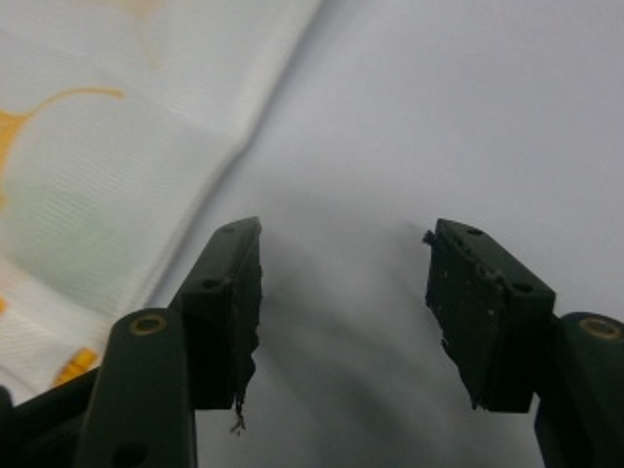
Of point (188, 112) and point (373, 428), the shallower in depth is point (373, 428).
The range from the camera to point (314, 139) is 13.9 cm.
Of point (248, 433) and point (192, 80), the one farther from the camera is point (192, 80).
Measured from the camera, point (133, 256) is 12.1 cm away.
